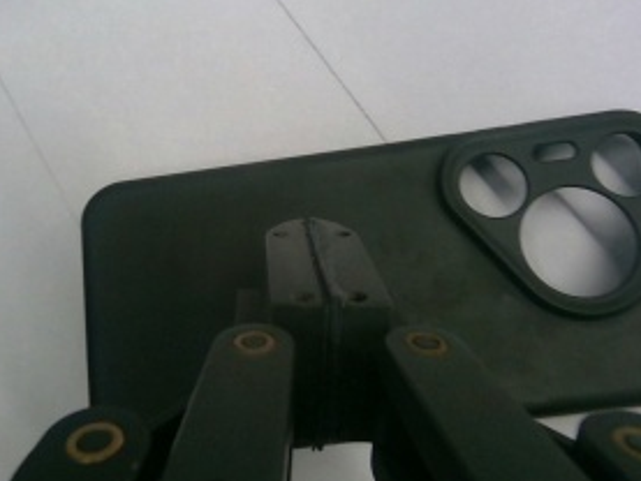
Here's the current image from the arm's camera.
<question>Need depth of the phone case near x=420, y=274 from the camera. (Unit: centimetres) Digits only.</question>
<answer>13.6</answer>
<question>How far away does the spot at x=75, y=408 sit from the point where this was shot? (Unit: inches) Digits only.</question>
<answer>5.3</answer>
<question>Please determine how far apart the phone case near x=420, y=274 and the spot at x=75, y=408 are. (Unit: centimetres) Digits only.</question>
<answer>10.2</answer>
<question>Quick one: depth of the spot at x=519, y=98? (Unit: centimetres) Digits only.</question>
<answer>16.0</answer>
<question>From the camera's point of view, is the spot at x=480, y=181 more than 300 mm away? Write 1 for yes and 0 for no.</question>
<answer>0</answer>
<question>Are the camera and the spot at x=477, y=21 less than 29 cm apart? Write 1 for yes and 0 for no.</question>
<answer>1</answer>
